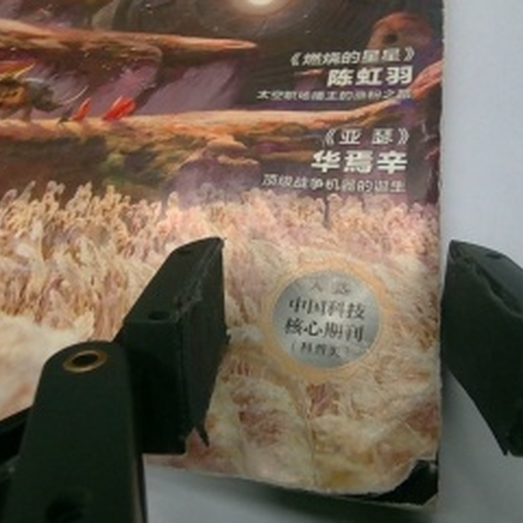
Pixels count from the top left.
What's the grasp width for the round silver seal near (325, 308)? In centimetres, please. 2.1 cm.
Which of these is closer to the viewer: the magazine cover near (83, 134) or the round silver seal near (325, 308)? The round silver seal.
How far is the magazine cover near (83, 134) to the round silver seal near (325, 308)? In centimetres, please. 8.5 cm.
